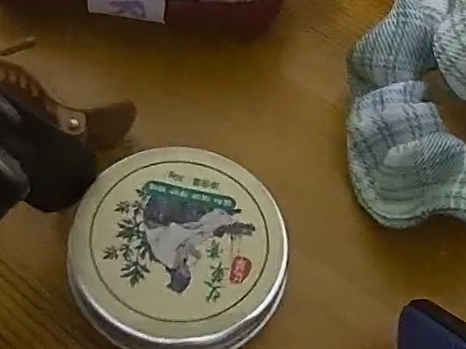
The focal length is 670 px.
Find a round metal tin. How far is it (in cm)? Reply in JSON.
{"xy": [180, 241], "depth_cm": 14.5}
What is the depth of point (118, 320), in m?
0.136
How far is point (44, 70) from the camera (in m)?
0.206
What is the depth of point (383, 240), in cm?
17.7
